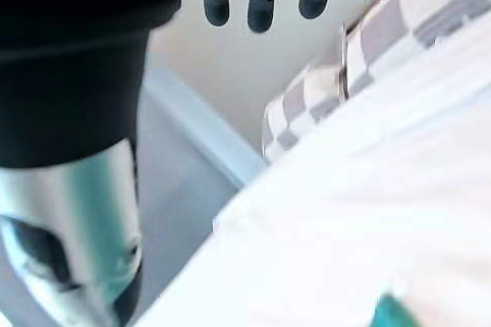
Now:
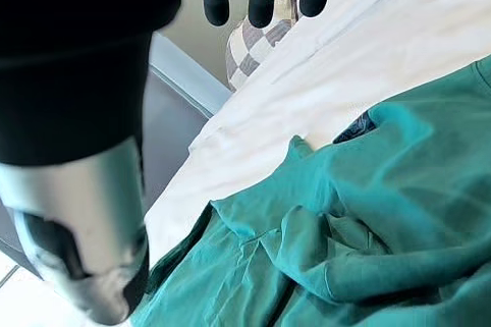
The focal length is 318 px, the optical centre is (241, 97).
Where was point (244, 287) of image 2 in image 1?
out of view
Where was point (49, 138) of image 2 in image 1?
on the gripper
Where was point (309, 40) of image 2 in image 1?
[368, 128]
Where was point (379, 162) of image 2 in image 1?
out of view
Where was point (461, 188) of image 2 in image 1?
out of view
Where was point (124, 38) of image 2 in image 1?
on the gripper
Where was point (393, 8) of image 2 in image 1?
out of view
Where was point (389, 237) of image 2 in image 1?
out of view
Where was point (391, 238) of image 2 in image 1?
out of view
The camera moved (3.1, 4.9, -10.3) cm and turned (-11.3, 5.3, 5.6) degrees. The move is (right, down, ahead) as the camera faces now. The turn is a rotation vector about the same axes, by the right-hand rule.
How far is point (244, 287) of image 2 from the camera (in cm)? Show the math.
In image 1: out of view, so can't triangulate
Depth ≈ 21.5 cm
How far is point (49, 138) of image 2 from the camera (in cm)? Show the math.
In image 1: it moves with the camera, so can't triangulate
Depth ≈ 5.4 cm
